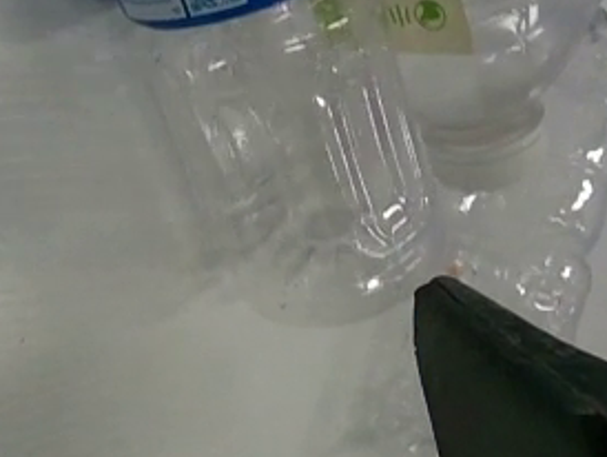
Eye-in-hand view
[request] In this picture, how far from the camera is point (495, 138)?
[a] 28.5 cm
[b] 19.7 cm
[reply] a
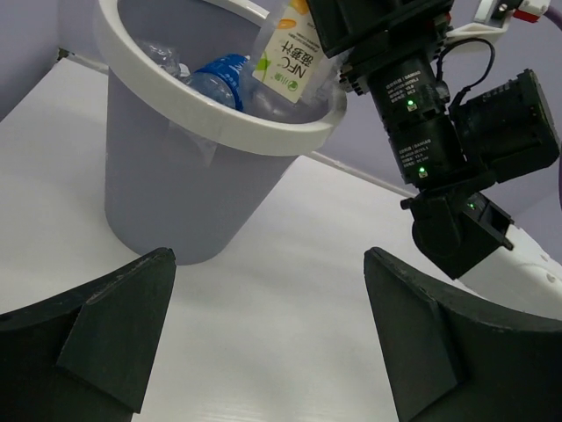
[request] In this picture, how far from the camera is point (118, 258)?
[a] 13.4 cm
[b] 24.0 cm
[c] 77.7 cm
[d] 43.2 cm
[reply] d
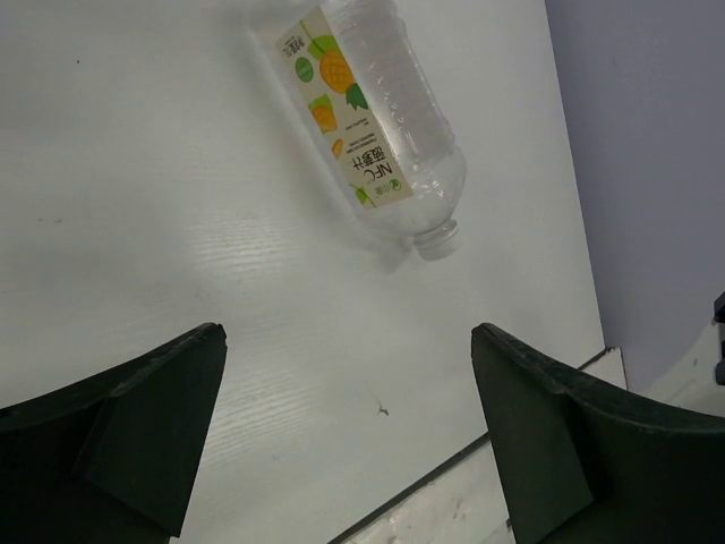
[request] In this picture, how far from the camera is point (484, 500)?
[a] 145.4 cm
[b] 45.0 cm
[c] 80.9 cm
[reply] b
